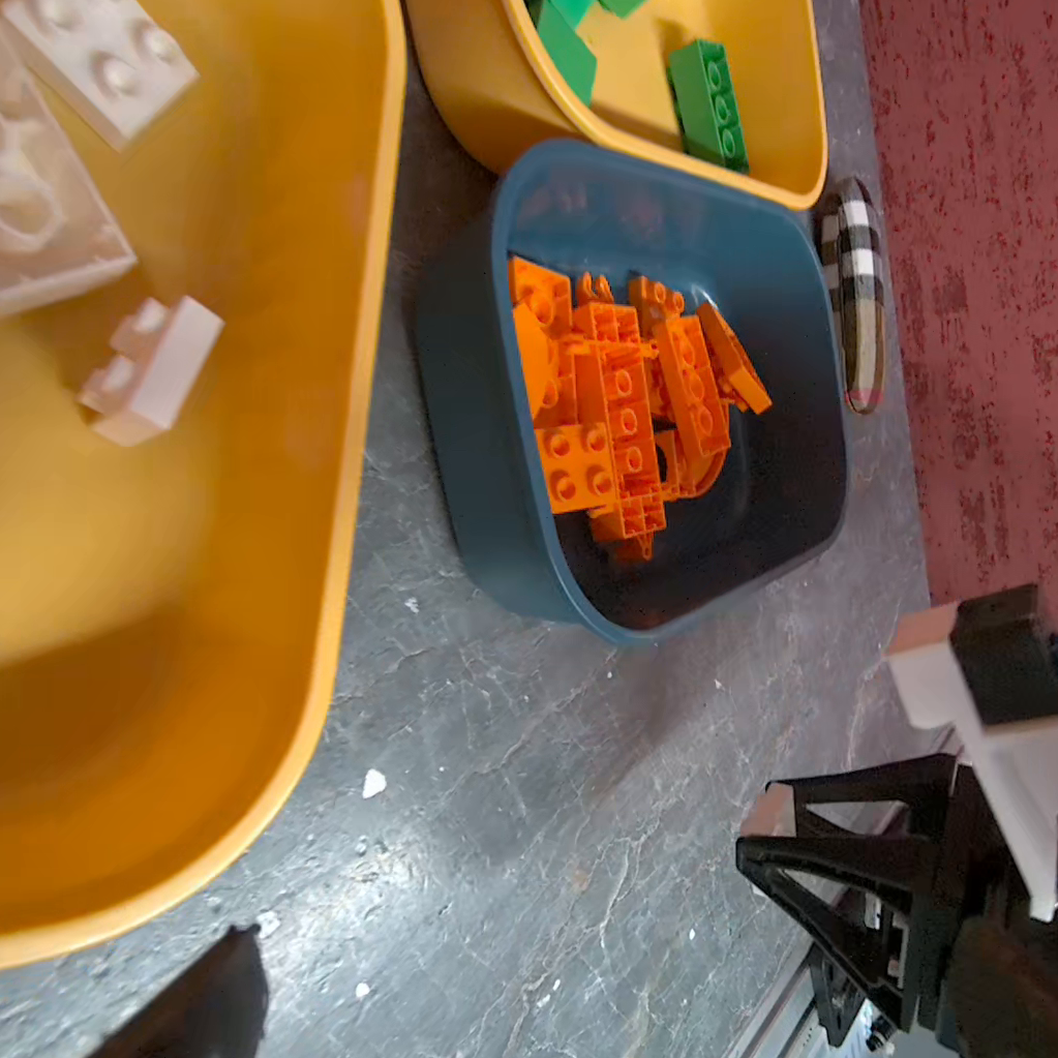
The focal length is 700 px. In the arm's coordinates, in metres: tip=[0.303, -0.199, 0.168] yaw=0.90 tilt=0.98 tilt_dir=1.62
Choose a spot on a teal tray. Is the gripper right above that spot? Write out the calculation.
Teal tray: pixel (467, 476)
Spot straight below the gripper: (200, 798)
Error right in the image ≈ 0.071 m
Error up in the image ≈ 0.096 m
Image right, in the arm's axes = (cos(yaw), sin(yaw)) = (cos(0.90), sin(0.90)) = (0.622, 0.783)
Image up, in the arm's axes = (-sin(yaw), cos(yaw)) = (-0.783, 0.622)
Move = error right × image right + error up × image up = 0.071 × (0.622, 0.783) + 0.096 × (-0.783, 0.622) = (-0.031, 0.115) m
Target = tip + move = (0.303, -0.199) + (-0.031, 0.115) = (0.272, -0.084) m
Length of the move = √((-0.031)² + 0.115²) = 0.119 m
Lined up (within 0.02 m)? 0.119 ≥ 0.02, so no
